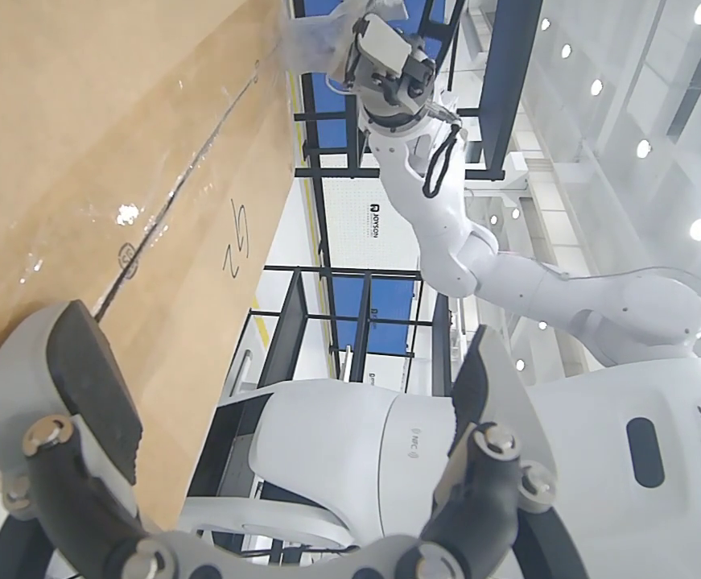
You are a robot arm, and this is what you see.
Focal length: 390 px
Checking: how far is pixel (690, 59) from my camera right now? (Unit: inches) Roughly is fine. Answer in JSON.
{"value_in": 150}

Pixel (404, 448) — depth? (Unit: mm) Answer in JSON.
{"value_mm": 478}

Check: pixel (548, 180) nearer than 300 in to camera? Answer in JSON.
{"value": true}

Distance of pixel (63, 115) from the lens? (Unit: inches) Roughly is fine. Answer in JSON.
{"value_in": 4}

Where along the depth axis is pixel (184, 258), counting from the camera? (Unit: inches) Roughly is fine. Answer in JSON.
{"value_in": 7}

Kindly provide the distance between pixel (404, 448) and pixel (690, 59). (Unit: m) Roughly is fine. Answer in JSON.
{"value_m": 5.04}

